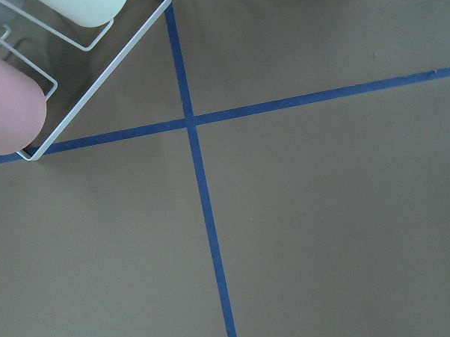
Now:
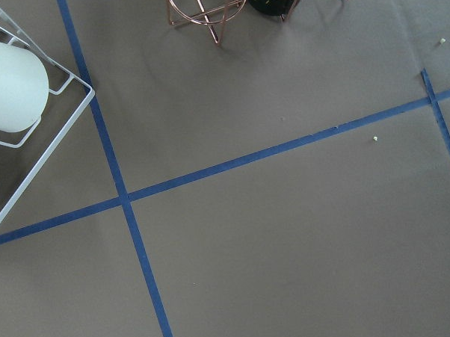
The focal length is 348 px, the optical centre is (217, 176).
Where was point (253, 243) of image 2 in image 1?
[319, 187]
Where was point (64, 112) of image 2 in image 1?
[137, 19]
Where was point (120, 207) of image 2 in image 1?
[185, 129]
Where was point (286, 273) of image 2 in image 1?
[350, 224]
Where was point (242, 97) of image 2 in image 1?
[333, 23]
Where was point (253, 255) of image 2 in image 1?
[318, 200]
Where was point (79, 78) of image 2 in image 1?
out of view
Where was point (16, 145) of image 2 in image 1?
[85, 48]
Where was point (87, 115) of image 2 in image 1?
[160, 25]
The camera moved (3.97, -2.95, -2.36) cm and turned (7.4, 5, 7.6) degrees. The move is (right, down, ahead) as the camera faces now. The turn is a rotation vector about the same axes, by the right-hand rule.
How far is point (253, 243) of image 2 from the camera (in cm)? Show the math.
Match in image 1: (319, 187)
Lens distortion: small
With the camera's turn undone = (319, 187) rotated by (-7.4, -5, -7.6) degrees = (291, 220)
Parallax in x = 291 − 253 = 38 px
Pixels from centre = 291 − 217 = 74 px
Depth = (focal length × move right − pixels from centre × move ahead) ÷ parallax = (348 × 3.97 − 74 × (-2.36)) ÷ 38 = (1381.56 − (-174.64)) ÷ 38 = 1556.2 ÷ 38 = 41.0 cm
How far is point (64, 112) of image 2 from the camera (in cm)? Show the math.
Match in image 1: (137, 19)
Lens distortion: small
With the camera's turn undone = (137, 19) rotated by (-7.4, -5, -7.6) degrees = (92, 80)
Parallax in y = 80 − 112 = -32 px
Pixels from centre = 80 − 176 = -96 px
Depth = (focal length × move down − pixels from centre × move ahead) ÷ parallax = (348 × (-2.95) − (-96) × (-2.36)) ÷ (-32) = (-1026.6 − 226.56) ÷ (-32) = -1253.16 ÷ (-32) = 39.2 cm
